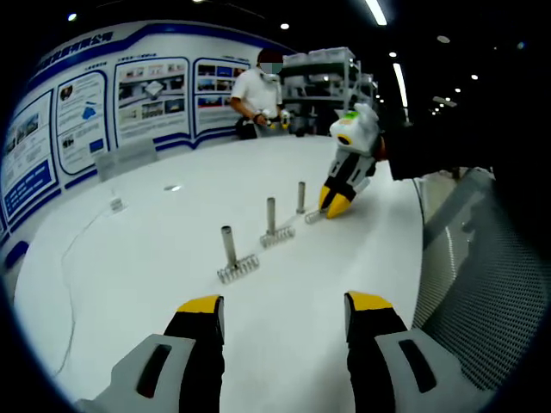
### Need depth of the wall posters seen at (145, 95) from the camera. Give it in centimetres. Answer in JSON.
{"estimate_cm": 128}

### How much distance separates the camera from the point at (355, 185)? Give it in centimetres. Answer in JSON.
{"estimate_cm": 29}

### Now find how far the wall posters seen at (145, 95) is from the point at (210, 222). Give it in centimetres. Answer in JSON.
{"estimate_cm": 211}

### I need to know which of the point at (394, 227) and the point at (295, 261) is farther from the camera. Answer in JSON.
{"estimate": "point at (394, 227)"}

### how far is it the point at (355, 185) to the point at (221, 121)
Give it in centimetres. Answer in JSON.
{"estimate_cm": 247}

### Is the point at (398, 253) or the point at (221, 121) the nearer one? Answer in JSON.
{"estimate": "point at (398, 253)"}

### How far does the camera sit from the point at (175, 91)? Give it in centimetres. Answer in JSON.
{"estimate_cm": 154}

